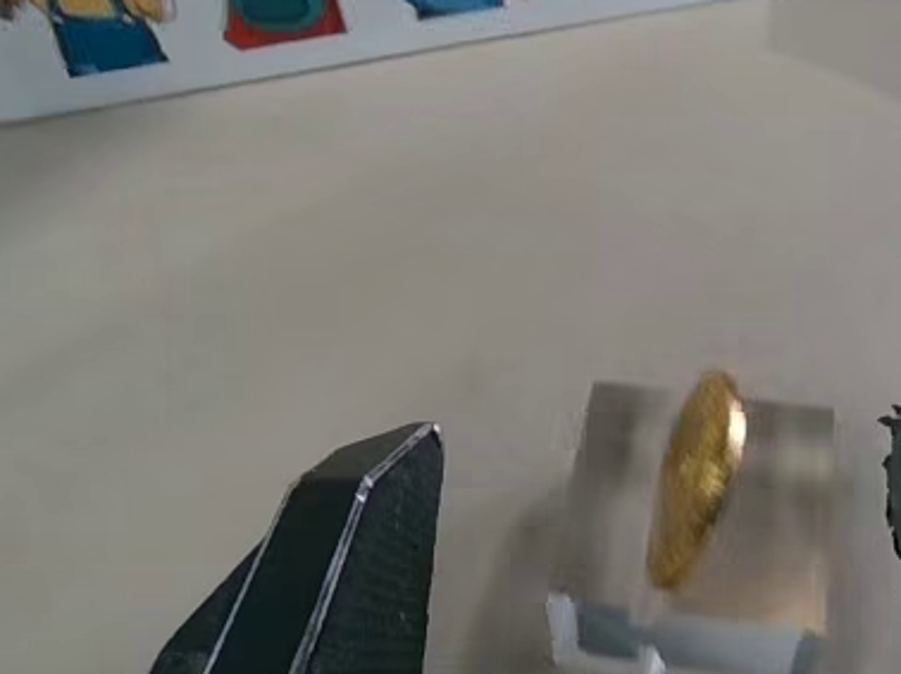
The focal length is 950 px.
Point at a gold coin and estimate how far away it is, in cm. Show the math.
Pixel: (706, 451)
Edge pixels: (661, 589), (728, 375)
Size in the image = √((728 - 661)² + (589 - 375)²) = 224 px
True size ≈ 2.4 cm
Depth = focal length × true size / size in the image = 950 × 2.4 / 224 = 10.2 cm
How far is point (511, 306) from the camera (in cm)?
14.4
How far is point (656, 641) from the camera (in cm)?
10.3
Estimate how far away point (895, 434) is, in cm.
11.3
